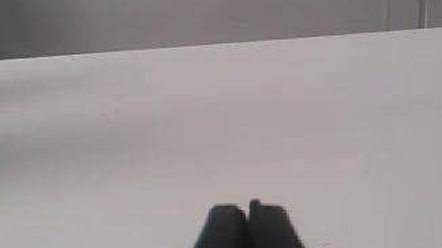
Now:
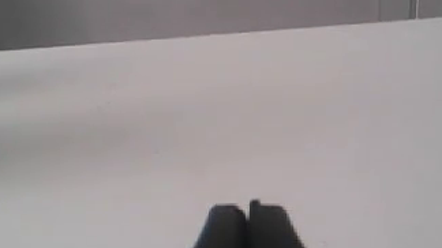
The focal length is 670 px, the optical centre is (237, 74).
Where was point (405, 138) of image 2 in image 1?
[416, 143]
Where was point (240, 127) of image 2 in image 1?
[248, 132]
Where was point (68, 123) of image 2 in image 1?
[74, 128]
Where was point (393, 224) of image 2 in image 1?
[405, 228]
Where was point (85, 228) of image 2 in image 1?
[89, 231]
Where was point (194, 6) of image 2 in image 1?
[201, 17]
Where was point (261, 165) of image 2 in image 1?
[269, 170]
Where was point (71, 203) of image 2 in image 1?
[76, 207]
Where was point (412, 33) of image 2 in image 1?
[422, 42]
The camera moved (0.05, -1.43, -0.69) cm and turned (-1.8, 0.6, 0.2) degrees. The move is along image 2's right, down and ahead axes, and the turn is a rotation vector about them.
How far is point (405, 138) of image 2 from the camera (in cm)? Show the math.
In image 1: (416, 143)
Lens distortion: small
With the camera's turn undone = (416, 143) rotated by (1.8, -0.6, -0.2) degrees = (408, 121)
Disparity in y = 121 - 138 = -17 px
Pixels from centre = 121 - 74 = 47 px
Depth = (focal length * move down - pixels from centre * move ahead) / disparity = (670 * (-1.43) - 47 * (-0.69)) / (-17) = (-958.1 - (-32.43)) / (-17) = -925.67 / (-17) = 54.5 cm
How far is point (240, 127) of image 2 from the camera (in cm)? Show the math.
In image 1: (248, 132)
Lens distortion: small
With the camera's turn undone = (248, 132) rotated by (1.8, -0.6, -0.2) degrees = (241, 111)
Disparity in y = 111 - 127 = -16 px
Pixels from centre = 111 - 74 = 37 px
Depth = (focal length * move down - pixels from centre * move ahead) / disparity = (670 * (-1.43) - 37 * (-0.69)) / (-16) = (-958.1 - (-25.53)) / (-16) = -932.57 / (-16) = 58.3 cm
